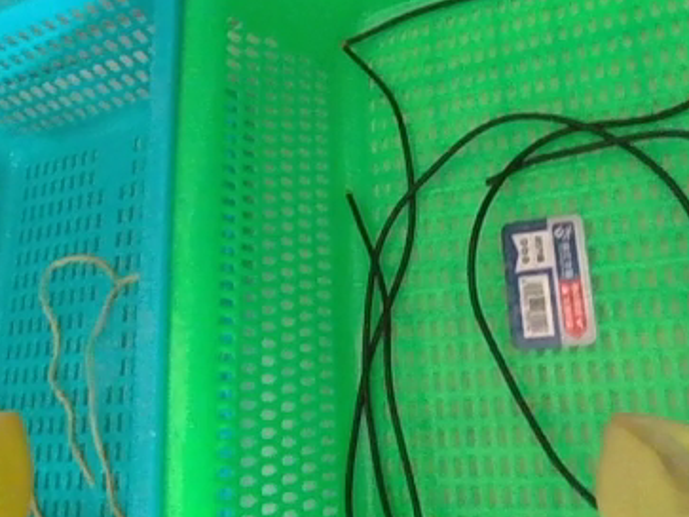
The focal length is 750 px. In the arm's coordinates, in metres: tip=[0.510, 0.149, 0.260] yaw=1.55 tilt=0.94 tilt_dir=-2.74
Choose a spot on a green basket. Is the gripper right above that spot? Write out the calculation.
Green basket: at (198, 299)
Going straight down, the gripper lands at: (609, 459)
Error right in the image ~ -0.132 m
Error up in the image ~ 0.059 m
Image right, in the arm's axes = (cos(yaw), sin(yaw)) = (cos(1.55), sin(1.55)) = (0.021, 1.000)
Image up, in the arm's axes = (-sin(yaw), cos(yaw)) = (-1.000, 0.021)
Move = error right * image right + error up * image up = -0.132 * (0.021, 1.000) + 0.059 * (-1.000, 0.021) = (-0.062, -0.131) m
Goal = tip + move = (0.510, 0.149) + (-0.062, -0.131) = (0.448, 0.018) m
Length of the move = sqrt((-0.062)**2 + (-0.131)**2) = 0.145 m
Lined up (within 0.02 m)? 0.145 >= 0.02, so no
